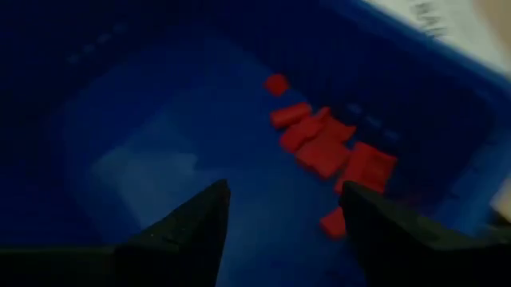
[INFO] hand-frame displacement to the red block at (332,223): 94 mm right / 173 mm down / 203 mm forward
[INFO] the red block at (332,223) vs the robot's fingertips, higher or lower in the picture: lower
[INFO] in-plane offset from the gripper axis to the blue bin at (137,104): 224 mm left / 39 mm down
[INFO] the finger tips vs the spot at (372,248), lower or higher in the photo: higher
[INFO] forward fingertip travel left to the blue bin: 362 mm
